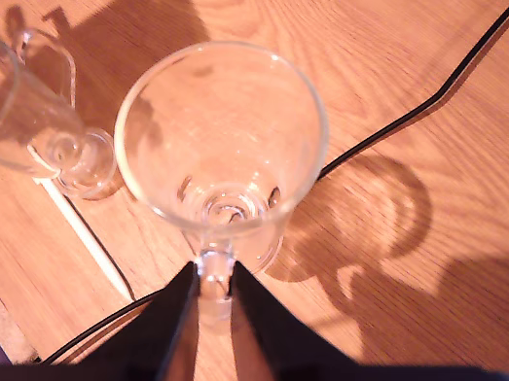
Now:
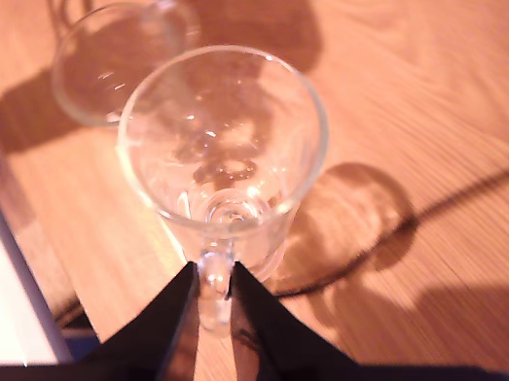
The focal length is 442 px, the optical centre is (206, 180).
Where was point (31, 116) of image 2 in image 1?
out of view
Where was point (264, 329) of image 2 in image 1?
on the gripper
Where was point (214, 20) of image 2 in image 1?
[106, 49]
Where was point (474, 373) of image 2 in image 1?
on the gripper
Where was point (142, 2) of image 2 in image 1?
[40, 41]
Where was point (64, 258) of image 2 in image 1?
out of view
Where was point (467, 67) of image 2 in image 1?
[323, 58]
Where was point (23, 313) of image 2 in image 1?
out of view
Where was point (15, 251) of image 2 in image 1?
out of view
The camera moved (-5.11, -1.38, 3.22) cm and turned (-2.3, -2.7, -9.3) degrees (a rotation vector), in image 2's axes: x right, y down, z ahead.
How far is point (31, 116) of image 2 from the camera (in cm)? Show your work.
In image 1: out of view, so can't triangulate
Estimated depth ≈ 34.6 cm
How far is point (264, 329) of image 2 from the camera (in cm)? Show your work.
In image 1: it moves with the camera, so can't triangulate
Estimated depth ≈ 9.0 cm
